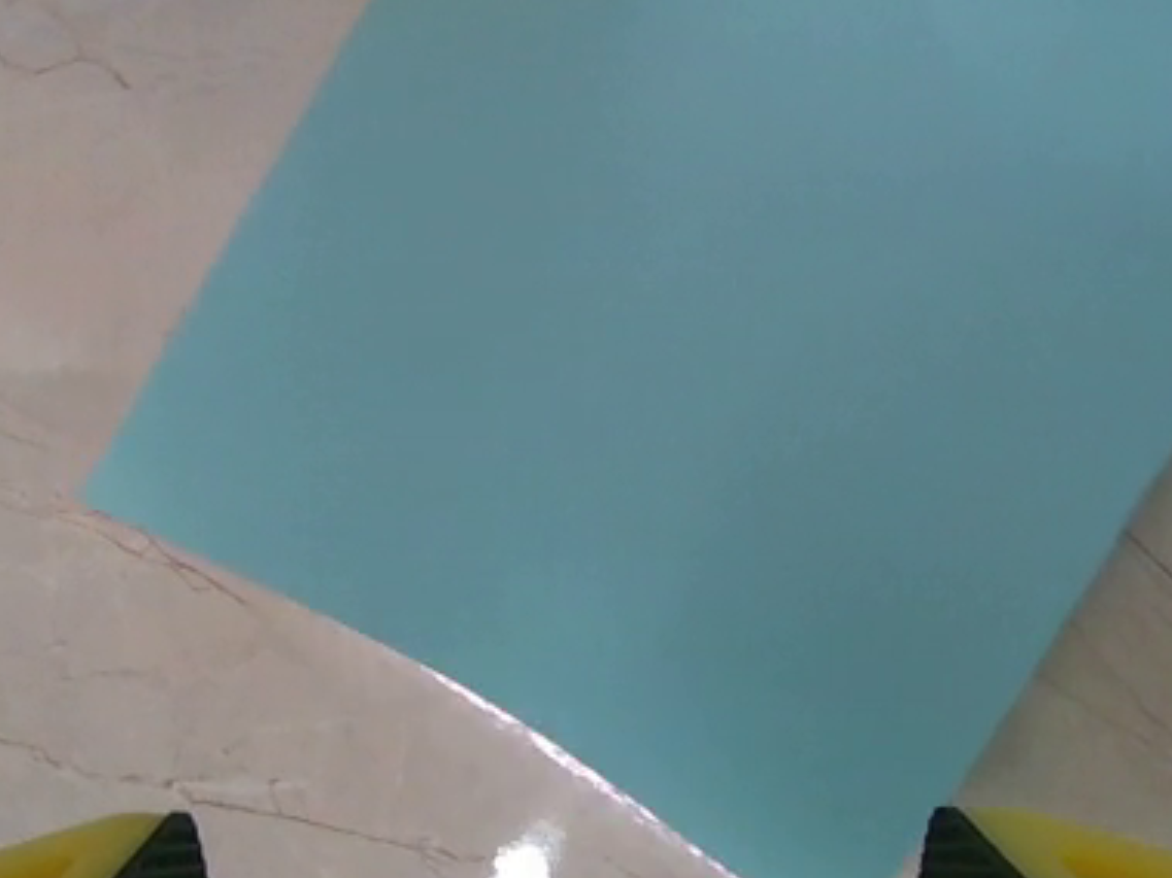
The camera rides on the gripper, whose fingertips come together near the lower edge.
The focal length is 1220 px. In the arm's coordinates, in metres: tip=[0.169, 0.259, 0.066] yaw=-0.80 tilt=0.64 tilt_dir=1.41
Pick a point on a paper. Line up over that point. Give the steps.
Paper: pixel (765, 233)
Going straight down, the gripper lands at: (758, 720)
Offset right in the image ~ 0.003 m
Offset up in the image ~ 0.059 m
Image right, in the arm's axes = (cos(yaw), sin(yaw)) = (cos(-0.80), sin(-0.80)) = (0.697, -0.717)
Image up, in the arm's axes = (-sin(yaw), cos(yaw)) = (0.717, 0.697)
Move = offset right * image right + offset up * image up = 0.003 * (0.697, -0.717) + 0.059 * (0.717, 0.697) = (0.044, 0.039) m
New position = tip + move = (0.169, 0.259) + (0.044, 0.039) = (0.213, 0.298) m
Length of the move = sqrt(0.044**2 + 0.039**2) = 0.059 m
Already lined up (within 0.02 m)? 0.059 >= 0.02, so no
